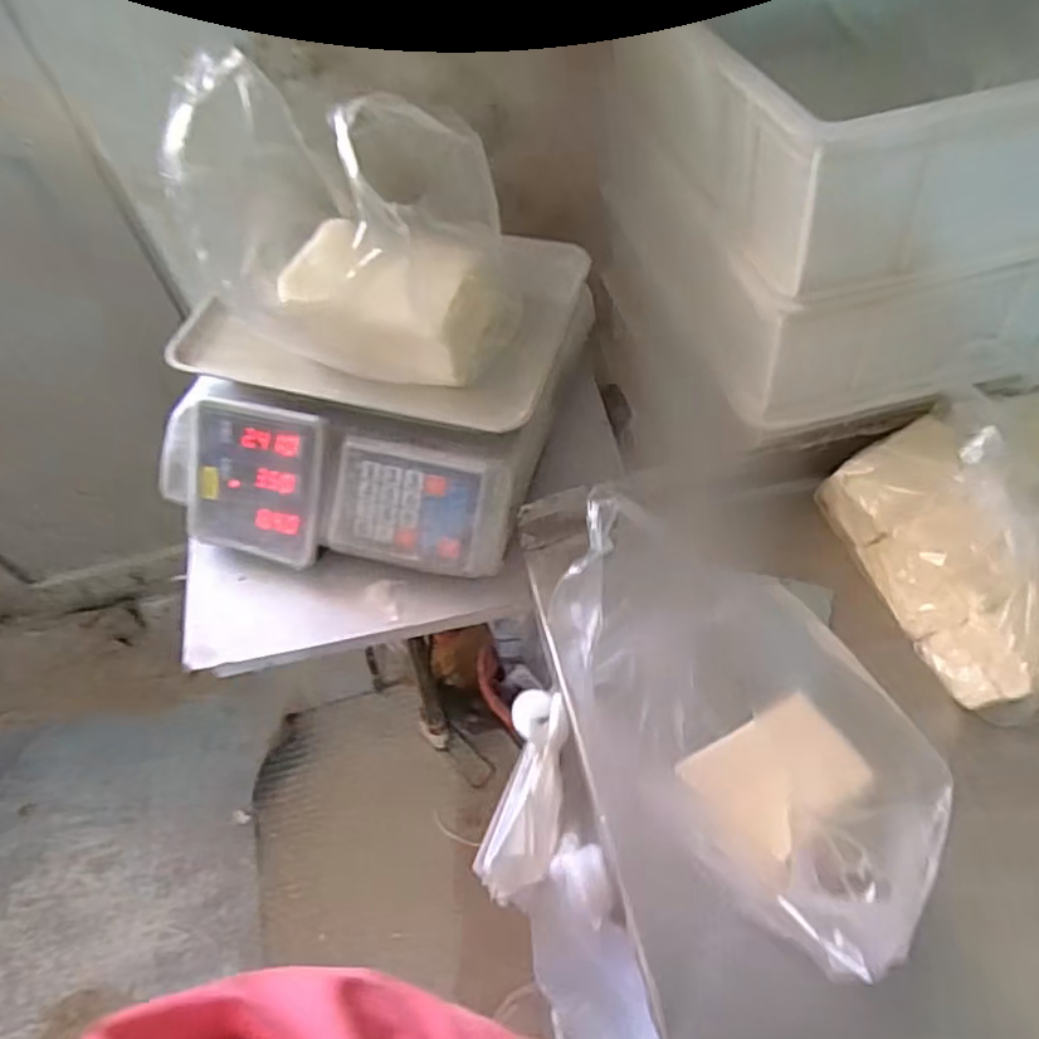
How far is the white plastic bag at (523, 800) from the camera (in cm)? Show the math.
Edge pixels: (558, 691), (504, 907)
Physical size ≈ 17.2 cm
Size in the image = √((558 - 504)² + (907 - 691)²) = 223 px
Focal length ≈ 790 px
Depth = focal length × physical size / size in the image = 790 × 17.2 / 223 = 60.9 cm
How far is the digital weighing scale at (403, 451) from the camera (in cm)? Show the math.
Edge pixels: (164, 355), (580, 355)
Physical size ≈ 37.7 cm
Size in the image = 580 - 164 = 416 px
Depth = focal length × physical size / size in the image = 790 × 37.7 / 416 = 71.6 cm
